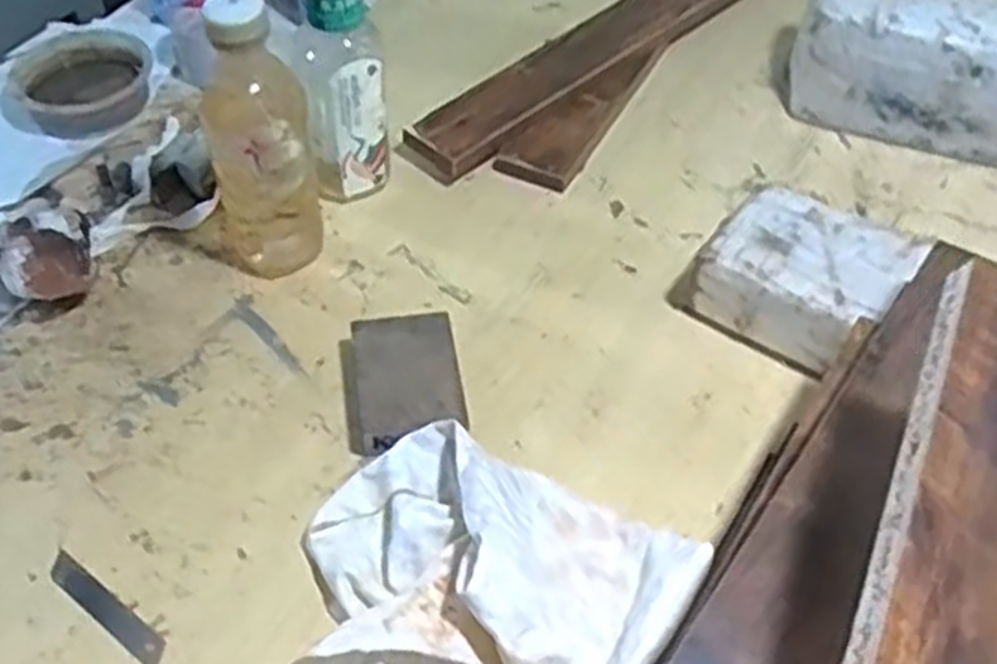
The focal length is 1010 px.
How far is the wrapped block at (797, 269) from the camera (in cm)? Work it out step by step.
Edges: (716, 230), (885, 312)
True size ≈ 13.0 cm
Apparent size = √((885 - 716)² + (312 - 230)²) = 188 px
Distance = focal length · true size / apparent size = 1010 · 13.0 / 188 = 69.8 cm
